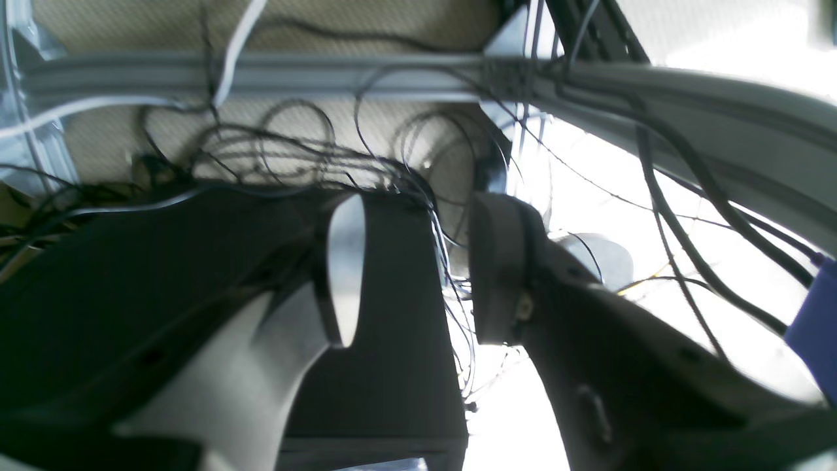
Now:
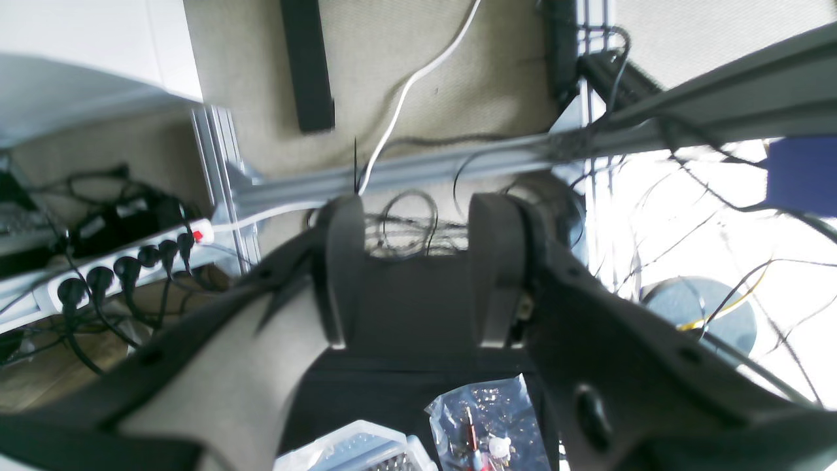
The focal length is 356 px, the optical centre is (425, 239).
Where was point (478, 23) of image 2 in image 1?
out of view
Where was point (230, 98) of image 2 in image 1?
out of view
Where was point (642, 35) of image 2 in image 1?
out of view
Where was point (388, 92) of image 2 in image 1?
out of view
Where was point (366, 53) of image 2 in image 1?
out of view
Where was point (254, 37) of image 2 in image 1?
out of view
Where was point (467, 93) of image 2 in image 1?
out of view
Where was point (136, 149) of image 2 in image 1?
out of view
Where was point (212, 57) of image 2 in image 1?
out of view
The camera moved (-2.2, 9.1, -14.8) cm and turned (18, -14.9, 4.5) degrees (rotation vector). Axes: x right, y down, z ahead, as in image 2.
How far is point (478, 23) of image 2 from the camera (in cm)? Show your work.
Same point in image 1: out of view, so can't triangulate
Depth: about 53.4 cm
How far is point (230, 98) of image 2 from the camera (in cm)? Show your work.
Same point in image 1: out of view, so can't triangulate
Depth: about 60.8 cm
